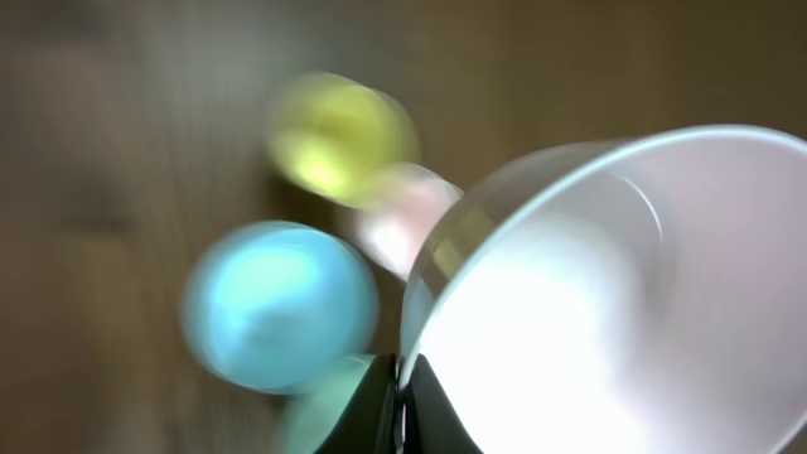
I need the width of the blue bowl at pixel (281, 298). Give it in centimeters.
14.4
